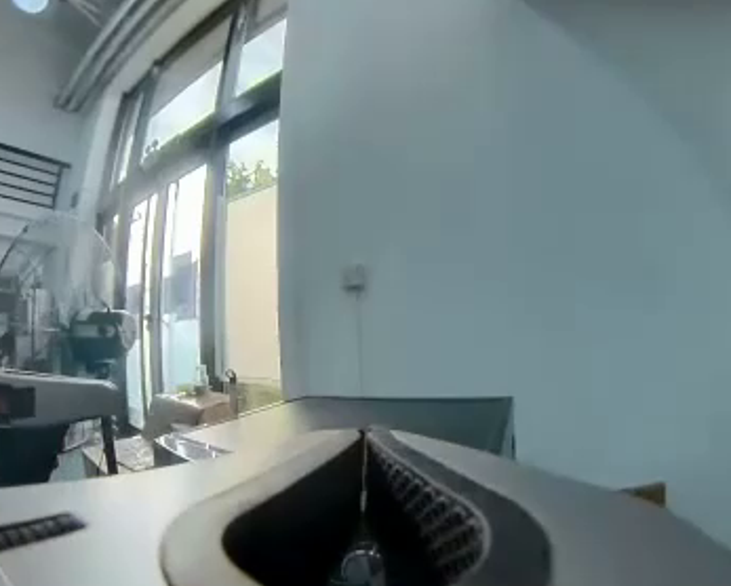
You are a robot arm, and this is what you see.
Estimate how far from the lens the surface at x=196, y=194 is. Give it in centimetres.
234.6 centimetres
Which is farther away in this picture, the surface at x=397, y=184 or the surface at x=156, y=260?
The surface at x=156, y=260
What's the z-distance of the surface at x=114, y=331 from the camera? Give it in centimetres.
88.0 centimetres
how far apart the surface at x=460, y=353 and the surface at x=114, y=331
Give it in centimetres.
112.3 centimetres
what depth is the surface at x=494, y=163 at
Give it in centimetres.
98.3 centimetres
